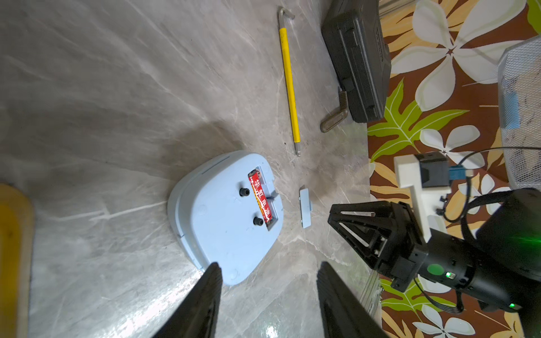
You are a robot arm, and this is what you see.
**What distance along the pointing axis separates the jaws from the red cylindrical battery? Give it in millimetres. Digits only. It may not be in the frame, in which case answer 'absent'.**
80

